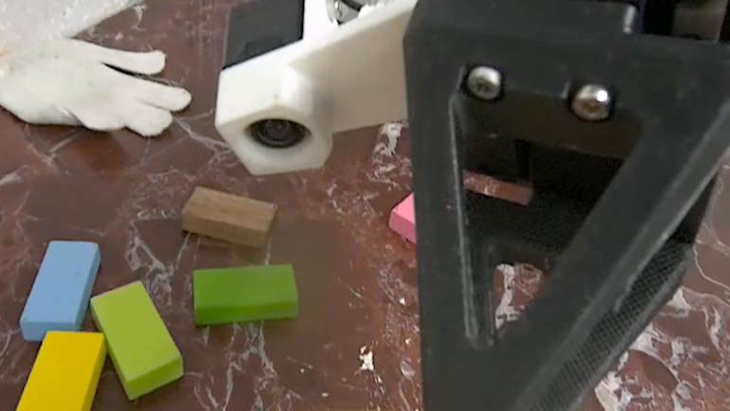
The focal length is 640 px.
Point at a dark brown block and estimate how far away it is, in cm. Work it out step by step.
Pixel: (229, 217)
Edges: (184, 207), (271, 229)
Size in the image = sqrt((271 - 184)**2 + (229 - 207)**2) = 90 px
True size ~ 6.1 cm
Distance = focal length * true size / size in the image = 640 * 6.1 / 90 = 43.4 cm
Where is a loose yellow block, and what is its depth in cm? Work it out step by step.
Pixel: (56, 391)
Edges: (26, 384), (92, 403)
Size in the image = sqrt((92 - 26)**2 + (403 - 384)**2) = 69 px
True size ~ 3.5 cm
Distance = focal length * true size / size in the image = 640 * 3.5 / 69 = 32.5 cm
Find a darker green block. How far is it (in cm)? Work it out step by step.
Pixel: (243, 294)
Edges: (194, 299), (296, 291)
Size in the image = sqrt((296 - 194)**2 + (299 - 291)**2) = 102 px
True size ~ 5.9 cm
Distance = focal length * true size / size in the image = 640 * 5.9 / 102 = 37.0 cm
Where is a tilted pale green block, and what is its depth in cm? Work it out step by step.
Pixel: (135, 337)
Edges: (118, 287), (158, 389)
Size in the image = sqrt((158 - 118)**2 + (389 - 287)**2) = 110 px
True size ~ 6.2 cm
Distance = focal length * true size / size in the image = 640 * 6.2 / 110 = 36.1 cm
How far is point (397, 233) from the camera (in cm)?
45.2
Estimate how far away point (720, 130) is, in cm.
11.2
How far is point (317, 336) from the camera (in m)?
0.373
